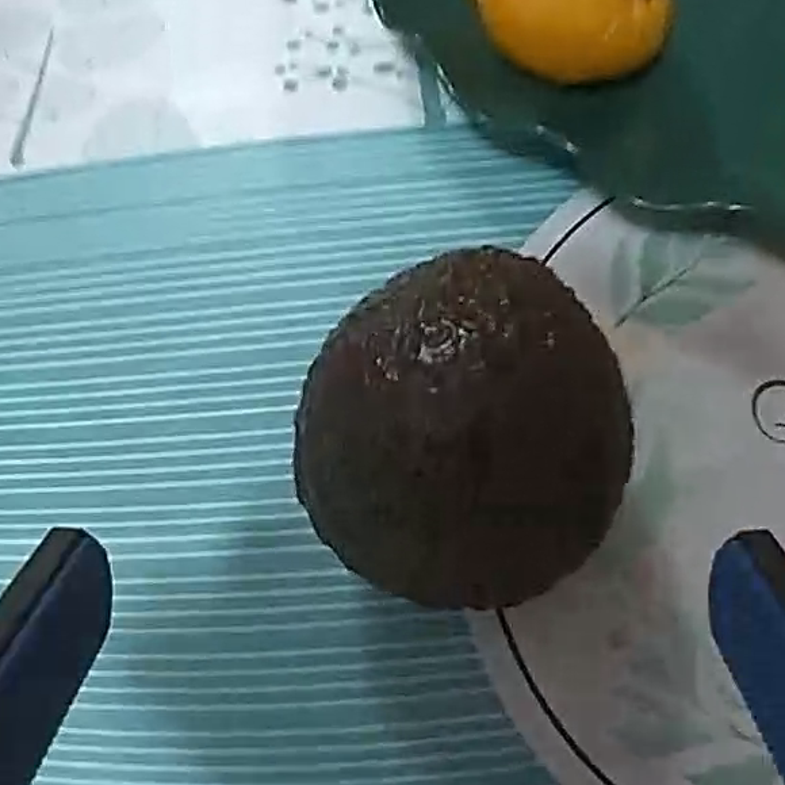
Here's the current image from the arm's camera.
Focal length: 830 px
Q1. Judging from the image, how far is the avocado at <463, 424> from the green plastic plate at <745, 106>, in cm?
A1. My estimate is 15.7 cm.

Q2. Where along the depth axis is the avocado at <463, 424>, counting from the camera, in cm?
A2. It's roughly 12.4 cm from the lens.

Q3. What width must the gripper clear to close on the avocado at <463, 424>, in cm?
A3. 5.9 cm, roughly.

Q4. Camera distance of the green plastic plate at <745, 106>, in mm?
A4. Depth: 225 mm.

